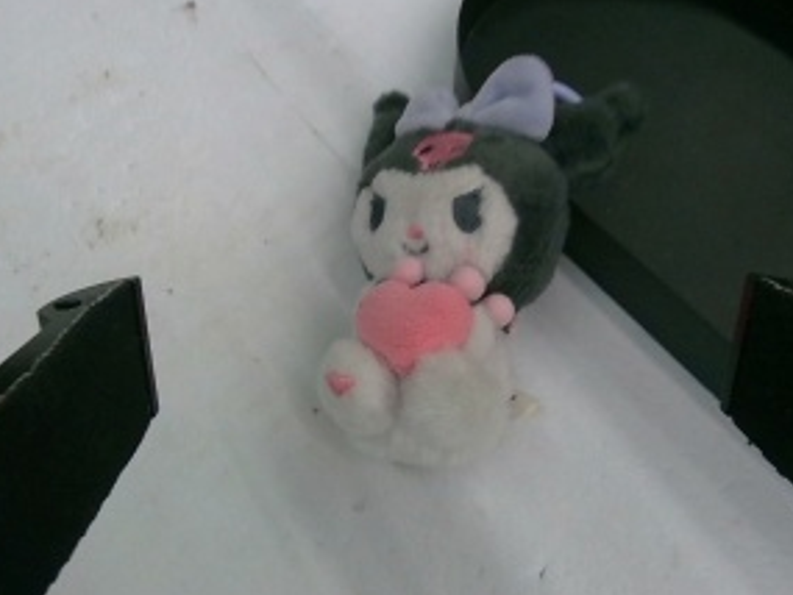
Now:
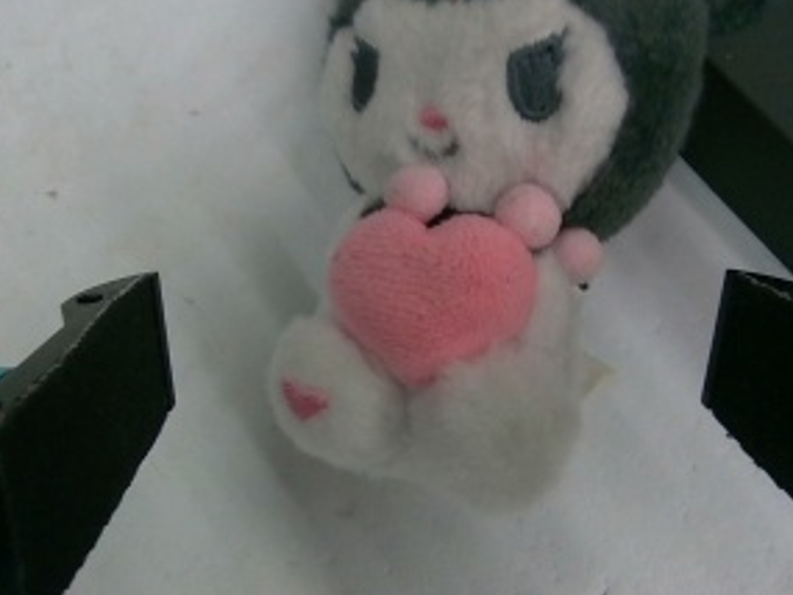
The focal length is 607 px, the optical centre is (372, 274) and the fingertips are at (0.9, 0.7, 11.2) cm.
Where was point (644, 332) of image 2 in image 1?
[562, 383]
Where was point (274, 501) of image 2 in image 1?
[309, 498]
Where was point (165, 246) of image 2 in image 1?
[243, 324]
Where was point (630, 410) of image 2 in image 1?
[556, 436]
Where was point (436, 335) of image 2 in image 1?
[415, 338]
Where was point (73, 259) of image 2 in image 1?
[180, 332]
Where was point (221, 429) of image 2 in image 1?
[274, 445]
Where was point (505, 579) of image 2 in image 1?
[473, 556]
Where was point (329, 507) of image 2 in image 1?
[348, 502]
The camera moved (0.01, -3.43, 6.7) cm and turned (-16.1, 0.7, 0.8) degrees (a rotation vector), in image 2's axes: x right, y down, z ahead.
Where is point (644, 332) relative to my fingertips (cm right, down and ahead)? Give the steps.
Same point in image 1: (562, 383)
Lens distortion: small
Corrected for the turn = (562, 383) rotated by (16.1, -0.7, -0.8) degrees = (552, 208)
Disparity in y = 208 − 332 = -124 px
Pixels from centre = 208 − 274 = -66 px
Depth = (focal length × move down − pixels from centre × move ahead) ÷ disparity = (607 × (-3.43) − (-66) × 6.7) ÷ (-124) = (-2082.01 − (-442.2)) ÷ (-124) = -1639.81 ÷ (-124) = 13.2 cm
Right of the camera = (x − centre x) × depth ÷ focal length = (644 − 372) × 13.2 ÷ 607 = 5.9 cm
Down from the camera = (y − centre y) × depth ÷ focal length = (332 − 274) × 13.2 ÷ 607 = 1.3 cm
Offset = (right, down, depth) − fingertips = (5.9, 1.3, 13.2) − (0.9, 0.7, 11.2) = (5.0, 0.6, 2.0) cm
Between the fingers? no
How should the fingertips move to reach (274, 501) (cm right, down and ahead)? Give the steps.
Same point in image 1: (309, 498)
Lens distortion: small
Corrected for the turn = (309, 498) rotated by (16.1, -0.7, -0.8) degrees = (307, 319)
Disparity in y = 319 − 501 = -182 px
Pixels from centre = 319 − 274 = 45 px
Depth = (focal length × move down − pixels from centre × move ahead) ÷ disparity = (607 × (-3.43) − 45 × 6.7) ÷ (-182) = (-2082.01 − 301.5) ÷ (-182) = -2383.51 ÷ (-182) = 13.1 cm
Right of the camera = (x − centre x) × depth ÷ focal length = (274 − 372) × 13.1 ÷ 607 = -2.1 cm
Down from the camera = (y − centre y) × depth ÷ focal length = (501 − 274) × 13.1 ÷ 607 = 4.9 cm
Offset = (right, down, depth) − fingertips = (-2.1, 4.9, 13.1) − (0.9, 0.7, 11.2) = (-3.0, 4.2, 1.9) cm
Between the fingers? no
